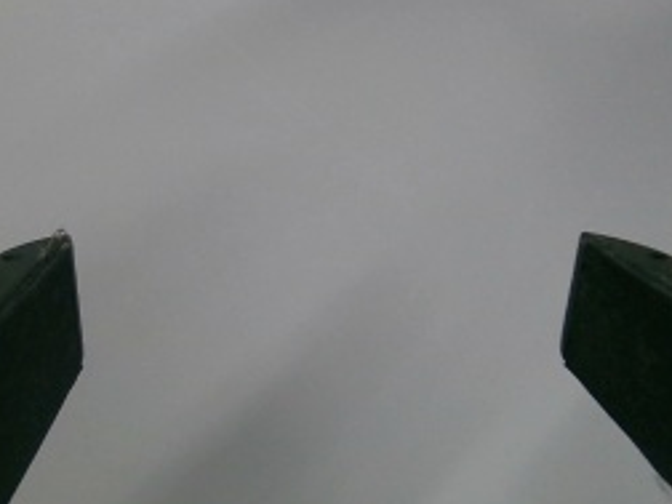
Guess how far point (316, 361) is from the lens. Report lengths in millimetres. 162 mm
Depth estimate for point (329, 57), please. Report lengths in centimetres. 24.2 cm
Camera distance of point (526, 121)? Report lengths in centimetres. 22.6 cm
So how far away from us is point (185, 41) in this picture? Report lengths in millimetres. 243 mm
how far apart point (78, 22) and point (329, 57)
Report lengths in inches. 4.6 in
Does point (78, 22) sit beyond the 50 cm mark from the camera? No
